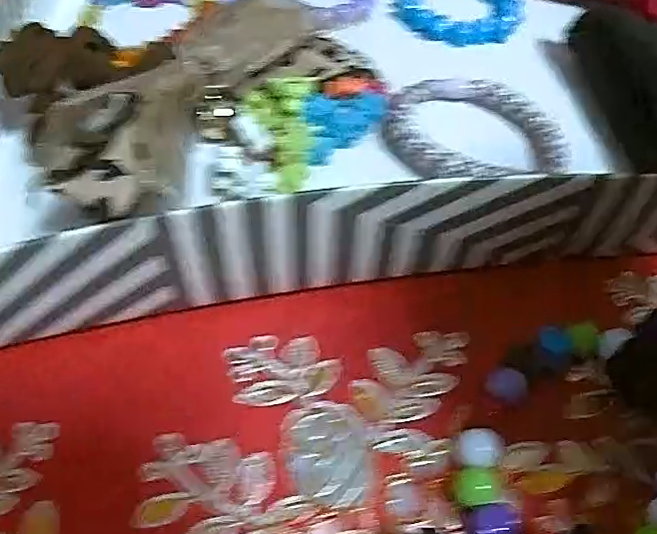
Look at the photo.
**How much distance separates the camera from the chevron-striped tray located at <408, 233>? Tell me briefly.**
In camera coordinates, the chevron-striped tray located at <408, 233> has a depth of 5.7 in.

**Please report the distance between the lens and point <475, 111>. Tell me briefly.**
The range from the camera to point <475, 111> is 8.3 in.

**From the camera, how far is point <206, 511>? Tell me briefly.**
The camera is separated from point <206, 511> by 5.0 in.

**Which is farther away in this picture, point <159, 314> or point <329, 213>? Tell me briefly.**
From the camera's viewpoint, the farther of point <159, 314> and point <329, 213> is point <159, 314>.

